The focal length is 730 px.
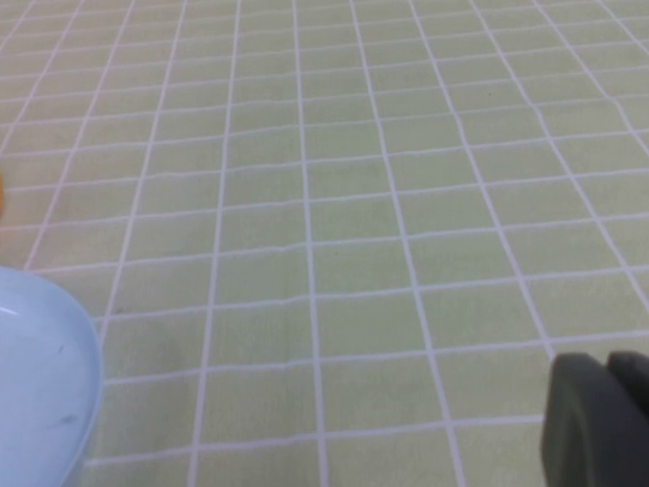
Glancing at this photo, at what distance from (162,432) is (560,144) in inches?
11.59

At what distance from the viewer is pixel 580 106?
1.587 feet

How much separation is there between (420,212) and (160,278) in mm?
145

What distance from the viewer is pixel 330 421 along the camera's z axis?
0.296m

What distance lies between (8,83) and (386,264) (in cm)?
35.4

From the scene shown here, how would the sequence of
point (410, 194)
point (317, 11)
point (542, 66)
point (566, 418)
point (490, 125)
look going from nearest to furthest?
point (566, 418)
point (410, 194)
point (490, 125)
point (542, 66)
point (317, 11)

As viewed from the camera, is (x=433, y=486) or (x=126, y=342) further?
(x=126, y=342)

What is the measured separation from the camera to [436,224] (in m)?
0.394

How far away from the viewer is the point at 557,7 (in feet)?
2.003

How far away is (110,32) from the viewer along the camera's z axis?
624mm

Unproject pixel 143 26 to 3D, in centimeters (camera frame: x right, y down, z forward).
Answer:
(-15.4, -18.3, 63.1)

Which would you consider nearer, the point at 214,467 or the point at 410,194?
the point at 214,467

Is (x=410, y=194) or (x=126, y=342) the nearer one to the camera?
(x=126, y=342)

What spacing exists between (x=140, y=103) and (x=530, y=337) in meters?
0.329

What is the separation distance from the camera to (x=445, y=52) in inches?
22.05

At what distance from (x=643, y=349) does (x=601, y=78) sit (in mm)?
257

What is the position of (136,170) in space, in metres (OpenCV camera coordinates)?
(-0.116, -0.045, 0.453)

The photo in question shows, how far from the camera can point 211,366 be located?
32.2cm

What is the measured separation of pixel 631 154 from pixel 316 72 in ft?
0.754

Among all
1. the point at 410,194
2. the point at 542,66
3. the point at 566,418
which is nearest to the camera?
the point at 566,418

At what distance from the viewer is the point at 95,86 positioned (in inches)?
21.52

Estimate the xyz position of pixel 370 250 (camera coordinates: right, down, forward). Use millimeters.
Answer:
(24, 3, 381)

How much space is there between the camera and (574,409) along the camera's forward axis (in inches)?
3.77
